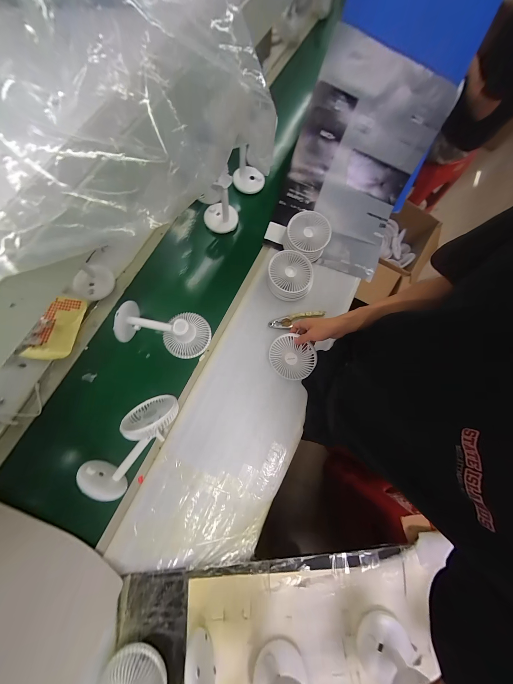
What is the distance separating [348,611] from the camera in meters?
0.487

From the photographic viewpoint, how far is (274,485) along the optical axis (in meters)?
0.570

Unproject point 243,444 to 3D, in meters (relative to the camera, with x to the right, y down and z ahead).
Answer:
(-0.036, 0.283, 0.597)

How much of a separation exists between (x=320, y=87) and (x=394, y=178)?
0.349 m

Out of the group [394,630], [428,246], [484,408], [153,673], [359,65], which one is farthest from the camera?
[428,246]

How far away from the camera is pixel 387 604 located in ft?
1.615

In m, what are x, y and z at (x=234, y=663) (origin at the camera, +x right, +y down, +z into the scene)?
(-0.045, 0.675, 0.456)

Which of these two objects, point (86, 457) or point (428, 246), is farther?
point (428, 246)

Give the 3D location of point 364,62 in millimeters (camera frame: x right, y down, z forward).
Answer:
(283, -733, 570)

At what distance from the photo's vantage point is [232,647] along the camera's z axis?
466 mm

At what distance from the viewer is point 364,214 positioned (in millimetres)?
746

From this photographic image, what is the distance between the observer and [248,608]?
0.491m

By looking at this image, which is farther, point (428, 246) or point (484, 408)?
point (428, 246)

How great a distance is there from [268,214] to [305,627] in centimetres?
112.5

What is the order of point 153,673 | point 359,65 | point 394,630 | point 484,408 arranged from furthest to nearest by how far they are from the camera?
point 359,65
point 394,630
point 153,673
point 484,408

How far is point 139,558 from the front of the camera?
1.672 feet

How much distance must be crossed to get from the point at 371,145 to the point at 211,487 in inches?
43.32

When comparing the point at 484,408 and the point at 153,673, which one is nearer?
the point at 484,408

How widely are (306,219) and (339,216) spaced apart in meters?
0.136

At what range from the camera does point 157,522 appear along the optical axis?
52.9 centimetres

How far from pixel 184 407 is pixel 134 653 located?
19.18 inches

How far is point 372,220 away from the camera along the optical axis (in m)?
0.758

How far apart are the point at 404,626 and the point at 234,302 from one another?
0.873 metres
